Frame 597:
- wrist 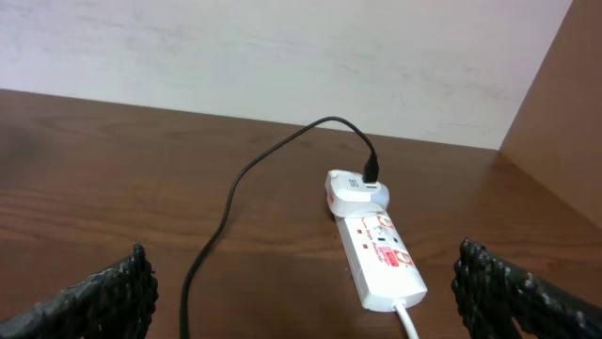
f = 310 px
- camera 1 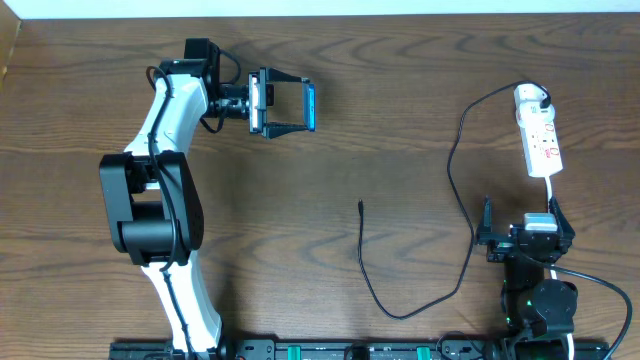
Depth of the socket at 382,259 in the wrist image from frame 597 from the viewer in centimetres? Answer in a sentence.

From where the picture was taken, the socket at 382,259 in the wrist image from frame 597 is about 29.4 cm away.

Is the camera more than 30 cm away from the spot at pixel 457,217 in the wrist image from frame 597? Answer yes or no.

Yes.

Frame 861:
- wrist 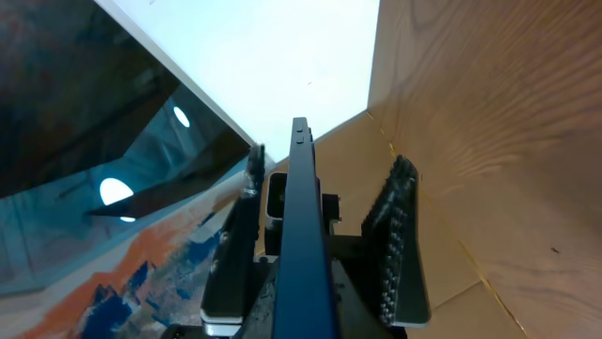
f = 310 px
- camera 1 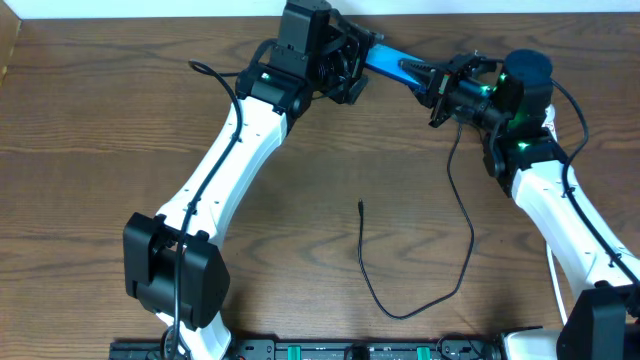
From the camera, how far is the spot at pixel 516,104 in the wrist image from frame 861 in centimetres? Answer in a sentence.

The distance from the camera to the spot at pixel 516,104 in the wrist image from frame 861 is 37.6 cm.

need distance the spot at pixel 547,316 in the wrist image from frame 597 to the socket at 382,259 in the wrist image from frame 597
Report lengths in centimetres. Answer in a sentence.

The direct distance between the spot at pixel 547,316 in the wrist image from frame 597 and the socket at 382,259 in the wrist image from frame 597 works out to 24.3 cm.

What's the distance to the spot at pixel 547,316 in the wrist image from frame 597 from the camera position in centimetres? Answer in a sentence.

The distance from the camera to the spot at pixel 547,316 in the wrist image from frame 597 is 6.0 cm.

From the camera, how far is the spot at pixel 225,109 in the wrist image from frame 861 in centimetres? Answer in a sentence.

The spot at pixel 225,109 in the wrist image from frame 861 lies at roughly 61.1 cm from the camera.

